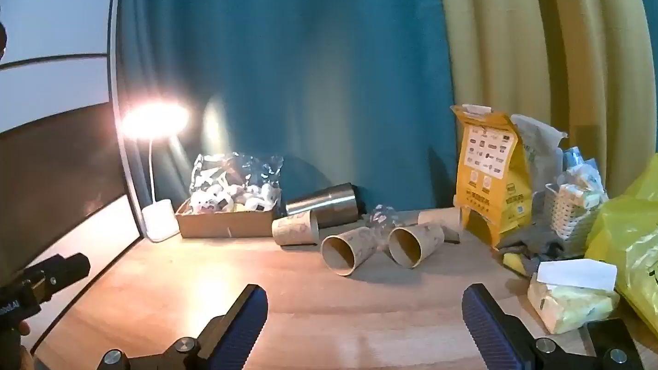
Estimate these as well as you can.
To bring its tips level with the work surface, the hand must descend 20 cm.
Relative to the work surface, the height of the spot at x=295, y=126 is 22 cm.
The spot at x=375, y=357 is 0 cm above the work surface.
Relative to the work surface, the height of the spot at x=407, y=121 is 22 cm.
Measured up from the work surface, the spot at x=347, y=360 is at 0 cm.
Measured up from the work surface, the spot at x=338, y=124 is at 22 cm.
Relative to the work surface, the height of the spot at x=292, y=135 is 20 cm.
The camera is 29 cm above the work surface.
